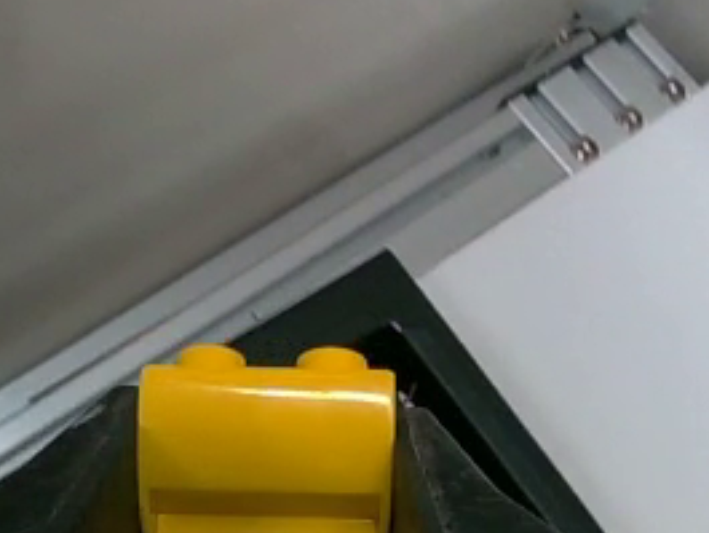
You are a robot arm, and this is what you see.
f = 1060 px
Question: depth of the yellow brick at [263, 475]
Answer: 13.1 cm

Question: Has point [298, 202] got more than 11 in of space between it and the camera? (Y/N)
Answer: Y

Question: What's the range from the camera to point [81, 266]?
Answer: 33.5 cm

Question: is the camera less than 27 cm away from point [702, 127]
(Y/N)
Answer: N

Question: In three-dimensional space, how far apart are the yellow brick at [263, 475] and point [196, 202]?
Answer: 23.5 cm

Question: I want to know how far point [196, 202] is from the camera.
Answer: 35.7 cm

